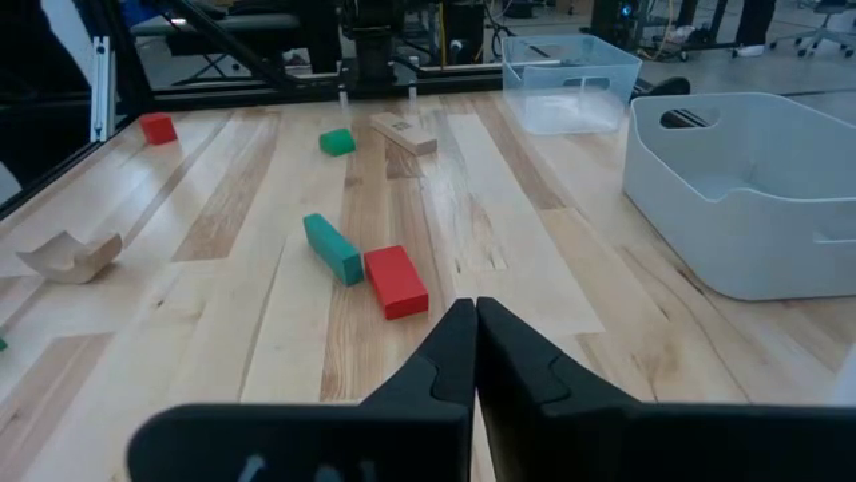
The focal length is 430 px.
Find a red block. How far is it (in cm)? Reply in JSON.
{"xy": [391, 272], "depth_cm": 30.5}
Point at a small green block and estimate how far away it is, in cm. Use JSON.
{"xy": [337, 145], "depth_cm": 50.7}
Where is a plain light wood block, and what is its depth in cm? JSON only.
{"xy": [67, 260], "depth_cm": 31.9}
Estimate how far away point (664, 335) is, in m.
0.268
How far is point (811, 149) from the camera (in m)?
0.349
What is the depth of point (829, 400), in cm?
22.7
